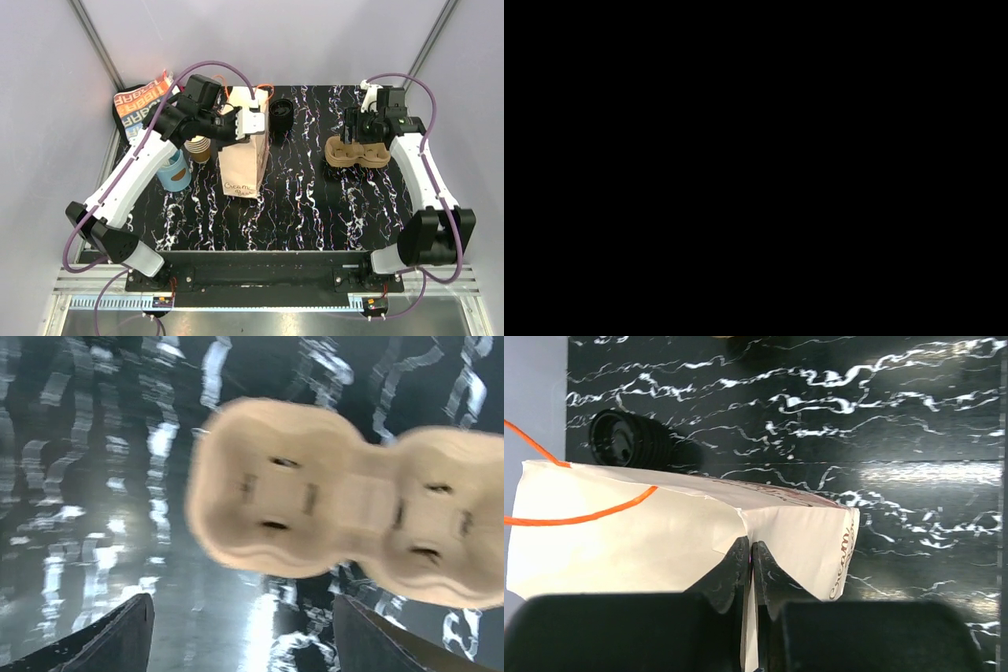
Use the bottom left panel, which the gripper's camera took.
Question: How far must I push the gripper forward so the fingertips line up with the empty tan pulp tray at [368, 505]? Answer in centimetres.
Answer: That'd be 9.8 centimetres.

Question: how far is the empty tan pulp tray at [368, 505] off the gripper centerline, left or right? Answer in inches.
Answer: That's 3.0 inches right.

